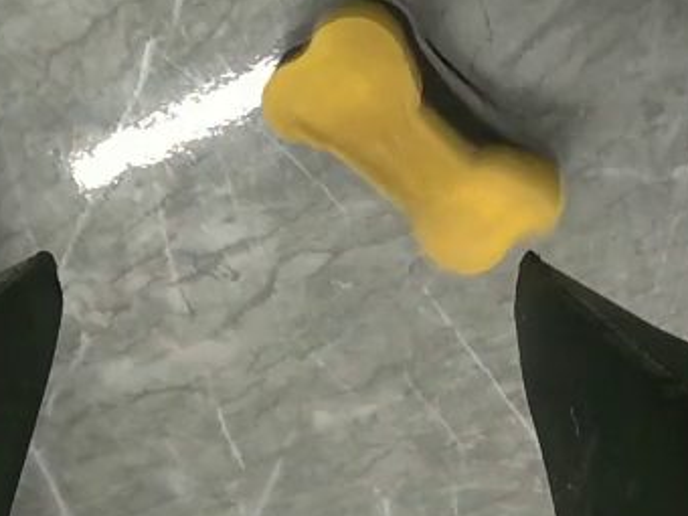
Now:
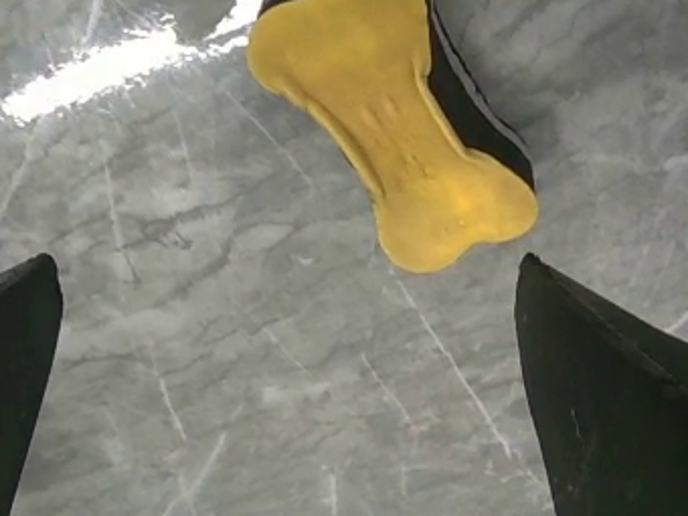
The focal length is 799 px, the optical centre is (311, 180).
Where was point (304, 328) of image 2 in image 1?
[348, 351]
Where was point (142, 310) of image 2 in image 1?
[198, 341]
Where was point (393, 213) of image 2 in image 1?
[420, 231]
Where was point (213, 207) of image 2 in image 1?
[258, 239]
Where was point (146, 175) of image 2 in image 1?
[196, 212]
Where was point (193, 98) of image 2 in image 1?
[234, 139]
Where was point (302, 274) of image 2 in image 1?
[343, 298]
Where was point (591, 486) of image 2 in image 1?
on the gripper
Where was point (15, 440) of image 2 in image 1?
on the gripper
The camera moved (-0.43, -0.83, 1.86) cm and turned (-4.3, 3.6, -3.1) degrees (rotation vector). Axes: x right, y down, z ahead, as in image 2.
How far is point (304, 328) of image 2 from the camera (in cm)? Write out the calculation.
In image 1: (348, 351)
Lens distortion: small
Corrected for the turn = (348, 351) rotated by (4.3, -3.6, 3.1) degrees = (290, 289)
Shift in y = 289 - 328 = -39 px
Pixels from centre = 289 - 180 = 109 px
Depth = (focal length * move down - pixels from centre * move ahead) / shift = (799 * (-0.83) - 109 * 1.86) / (-39) = (-663.17 - 202.74) / (-39) = -865.91 / (-39) = 22.2 cm
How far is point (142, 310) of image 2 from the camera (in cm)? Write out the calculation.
In image 1: (198, 341)
Lens distortion: small
Corrected for the turn = (198, 341) rotated by (4.3, -3.6, 3.1) degrees = (141, 273)
Shift in y = 273 - 310 = -37 px
Pixels from centre = 273 - 180 = 93 px
Depth = (focal length * move down - pixels from centre * move ahead) / shift = (799 * (-0.83) - 93 * 1.86) / (-37) = (-663.17 - 172.98) / (-37) = -836.15 / (-37) = 22.6 cm
